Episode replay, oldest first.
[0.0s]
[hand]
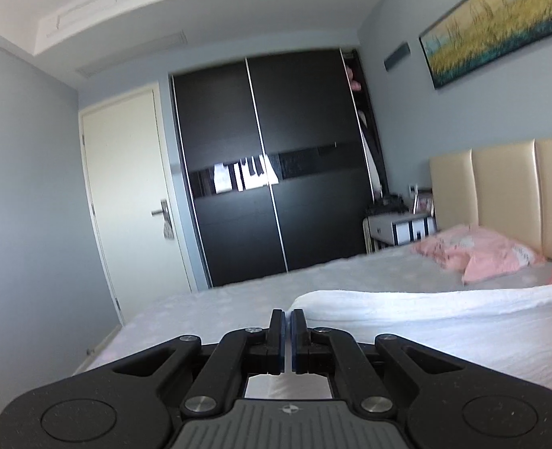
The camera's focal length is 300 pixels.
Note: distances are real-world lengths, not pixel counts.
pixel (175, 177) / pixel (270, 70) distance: 1.28 m
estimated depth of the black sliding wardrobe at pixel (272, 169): 2.58 m
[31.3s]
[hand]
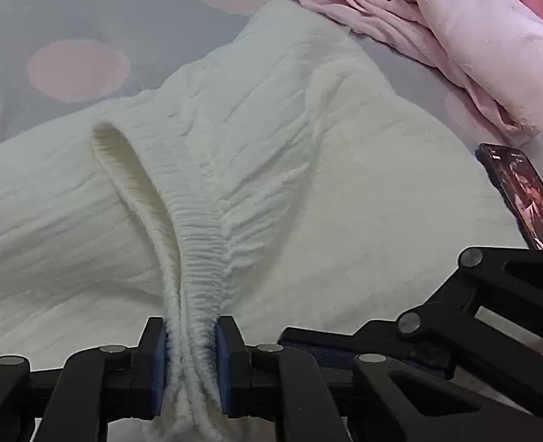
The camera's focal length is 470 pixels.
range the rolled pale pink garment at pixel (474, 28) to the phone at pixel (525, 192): 0.16 m
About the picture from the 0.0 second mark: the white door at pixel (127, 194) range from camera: 2.45 m
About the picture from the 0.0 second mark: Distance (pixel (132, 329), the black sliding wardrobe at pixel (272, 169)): 1.76 m
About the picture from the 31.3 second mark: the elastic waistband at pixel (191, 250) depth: 0.16 m
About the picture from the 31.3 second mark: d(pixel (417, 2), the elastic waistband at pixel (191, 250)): 0.38 m
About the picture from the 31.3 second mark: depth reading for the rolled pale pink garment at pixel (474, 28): 0.40 m
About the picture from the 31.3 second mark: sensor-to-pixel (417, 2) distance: 0.41 m
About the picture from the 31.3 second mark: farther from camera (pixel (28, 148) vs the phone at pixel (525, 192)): The phone at pixel (525, 192)
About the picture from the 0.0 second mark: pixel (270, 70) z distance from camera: 2.50 m
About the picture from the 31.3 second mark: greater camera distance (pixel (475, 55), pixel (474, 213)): Pixel (475, 55)
